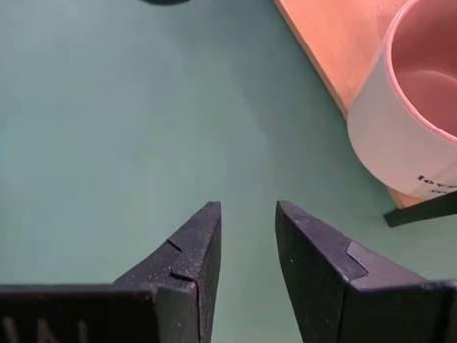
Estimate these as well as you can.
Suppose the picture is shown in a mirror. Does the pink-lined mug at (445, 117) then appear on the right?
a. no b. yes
a
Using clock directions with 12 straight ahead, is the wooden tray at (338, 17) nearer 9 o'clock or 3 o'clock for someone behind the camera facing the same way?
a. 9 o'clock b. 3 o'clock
b
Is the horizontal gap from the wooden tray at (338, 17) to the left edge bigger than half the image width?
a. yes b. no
a
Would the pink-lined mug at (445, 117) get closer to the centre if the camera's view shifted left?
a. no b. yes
a
